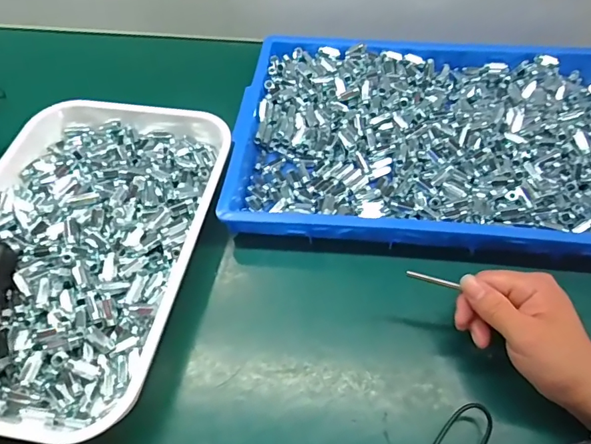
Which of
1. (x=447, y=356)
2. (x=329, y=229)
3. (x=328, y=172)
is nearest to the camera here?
(x=447, y=356)

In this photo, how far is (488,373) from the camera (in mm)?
393

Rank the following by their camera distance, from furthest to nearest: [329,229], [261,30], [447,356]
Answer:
1. [261,30]
2. [329,229]
3. [447,356]

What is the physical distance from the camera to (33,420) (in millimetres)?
378

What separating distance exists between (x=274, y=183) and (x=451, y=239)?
194mm

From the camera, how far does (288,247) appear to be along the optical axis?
0.477 meters

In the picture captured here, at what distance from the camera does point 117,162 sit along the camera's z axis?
50.0 cm

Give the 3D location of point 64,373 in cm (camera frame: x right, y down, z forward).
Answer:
(-19.1, 12.5, 39.6)

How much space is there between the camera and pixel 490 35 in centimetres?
64.2

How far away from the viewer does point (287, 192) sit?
498 mm

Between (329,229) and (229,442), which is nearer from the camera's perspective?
(229,442)

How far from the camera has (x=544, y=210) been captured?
1.415 feet

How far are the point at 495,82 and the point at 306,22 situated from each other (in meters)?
0.285

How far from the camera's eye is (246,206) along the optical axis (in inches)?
19.56

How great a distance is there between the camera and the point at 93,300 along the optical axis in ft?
1.360

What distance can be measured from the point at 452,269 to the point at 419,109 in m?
0.201

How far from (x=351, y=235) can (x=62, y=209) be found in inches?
11.09

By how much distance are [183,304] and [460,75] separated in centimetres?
43.0

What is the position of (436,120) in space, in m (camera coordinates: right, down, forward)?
(0.165, -0.119, 0.528)

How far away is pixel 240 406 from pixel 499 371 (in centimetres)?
22.6

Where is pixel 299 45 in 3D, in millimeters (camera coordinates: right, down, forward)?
(6, -228, 594)

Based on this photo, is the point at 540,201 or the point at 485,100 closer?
the point at 540,201

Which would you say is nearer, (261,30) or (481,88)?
(481,88)
